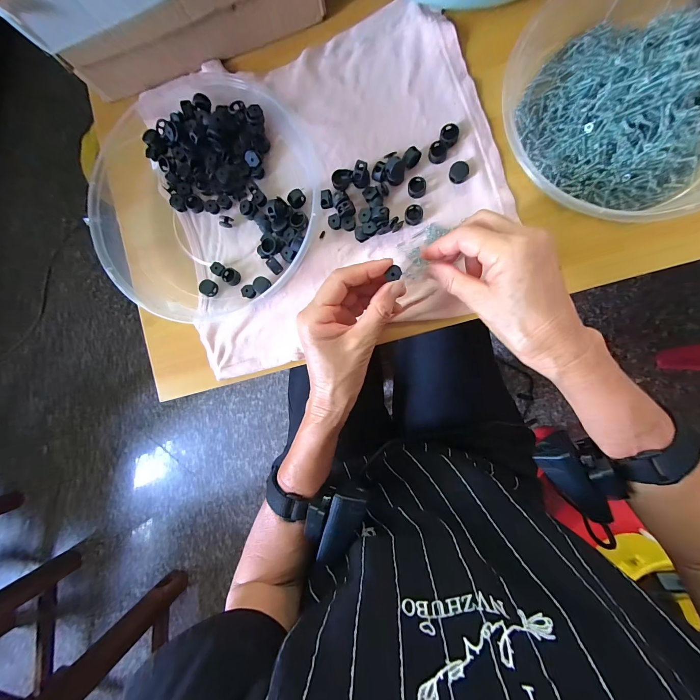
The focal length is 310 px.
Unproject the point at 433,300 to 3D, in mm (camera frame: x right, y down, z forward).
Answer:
(80, -47, 296)

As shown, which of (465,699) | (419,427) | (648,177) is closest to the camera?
(465,699)

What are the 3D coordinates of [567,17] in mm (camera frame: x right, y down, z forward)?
(185, -283, 262)

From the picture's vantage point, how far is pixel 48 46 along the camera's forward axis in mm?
280

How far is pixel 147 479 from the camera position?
1.48 metres

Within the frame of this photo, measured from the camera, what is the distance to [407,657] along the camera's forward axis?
0.17m

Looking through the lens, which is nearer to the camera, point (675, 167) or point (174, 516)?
point (675, 167)

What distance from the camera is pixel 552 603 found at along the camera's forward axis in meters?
0.19

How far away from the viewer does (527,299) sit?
0.21 m

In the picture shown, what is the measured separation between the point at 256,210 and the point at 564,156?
0.943 feet

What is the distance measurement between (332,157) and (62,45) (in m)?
0.26

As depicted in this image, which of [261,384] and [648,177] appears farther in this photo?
[261,384]

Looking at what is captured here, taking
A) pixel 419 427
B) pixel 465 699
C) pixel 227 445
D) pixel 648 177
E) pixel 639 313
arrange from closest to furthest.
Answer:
pixel 465 699, pixel 648 177, pixel 419 427, pixel 639 313, pixel 227 445

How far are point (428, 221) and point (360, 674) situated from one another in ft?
1.08

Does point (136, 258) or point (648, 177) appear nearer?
point (648, 177)

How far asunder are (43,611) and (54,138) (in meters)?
1.51

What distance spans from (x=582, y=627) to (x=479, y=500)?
0.351 feet

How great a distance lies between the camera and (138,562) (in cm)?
91.4

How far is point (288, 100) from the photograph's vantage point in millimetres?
315

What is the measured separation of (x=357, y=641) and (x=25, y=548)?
4.427 feet

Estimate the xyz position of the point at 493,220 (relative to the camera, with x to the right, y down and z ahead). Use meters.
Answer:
(0.108, -0.098, 0.233)

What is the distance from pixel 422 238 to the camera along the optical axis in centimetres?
29.9

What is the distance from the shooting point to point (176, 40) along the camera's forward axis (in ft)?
0.99
